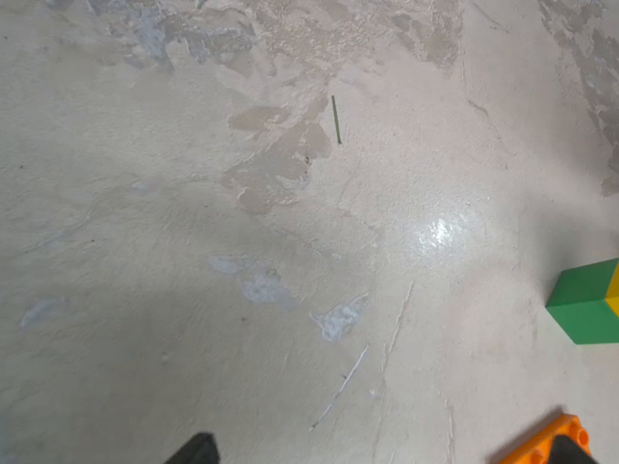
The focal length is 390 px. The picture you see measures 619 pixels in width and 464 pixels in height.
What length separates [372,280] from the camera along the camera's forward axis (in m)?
0.19

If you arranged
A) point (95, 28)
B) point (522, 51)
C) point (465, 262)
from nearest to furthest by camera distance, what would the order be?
point (95, 28) → point (465, 262) → point (522, 51)

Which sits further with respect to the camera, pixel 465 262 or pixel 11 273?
pixel 465 262

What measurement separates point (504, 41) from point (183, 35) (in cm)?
21.9

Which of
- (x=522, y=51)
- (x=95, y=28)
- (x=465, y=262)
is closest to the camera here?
(x=95, y=28)

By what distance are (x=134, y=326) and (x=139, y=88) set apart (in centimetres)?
9.3

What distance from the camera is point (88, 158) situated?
0.17m

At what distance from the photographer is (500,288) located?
20.7cm

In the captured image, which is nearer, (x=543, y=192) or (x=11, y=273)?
(x=11, y=273)

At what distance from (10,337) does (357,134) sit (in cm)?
15.7

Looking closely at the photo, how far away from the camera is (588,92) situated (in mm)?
285

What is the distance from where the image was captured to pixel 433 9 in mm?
252

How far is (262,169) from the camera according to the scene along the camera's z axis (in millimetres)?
187

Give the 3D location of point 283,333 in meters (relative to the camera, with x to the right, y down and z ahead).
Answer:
(-0.010, 0.040, 0.169)

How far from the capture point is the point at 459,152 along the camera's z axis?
0.741ft

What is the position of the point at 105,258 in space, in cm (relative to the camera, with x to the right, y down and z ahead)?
(-7.2, 0.9, 16.1)

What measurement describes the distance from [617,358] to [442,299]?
141mm

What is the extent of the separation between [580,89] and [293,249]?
27.7 centimetres

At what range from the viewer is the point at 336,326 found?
0.18 meters

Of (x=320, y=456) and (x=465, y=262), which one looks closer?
(x=320, y=456)

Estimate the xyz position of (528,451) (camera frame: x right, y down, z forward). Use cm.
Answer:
(10.9, 10.3, 17.5)

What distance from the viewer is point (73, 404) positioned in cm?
14.6

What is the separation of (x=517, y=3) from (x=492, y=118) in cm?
11.7
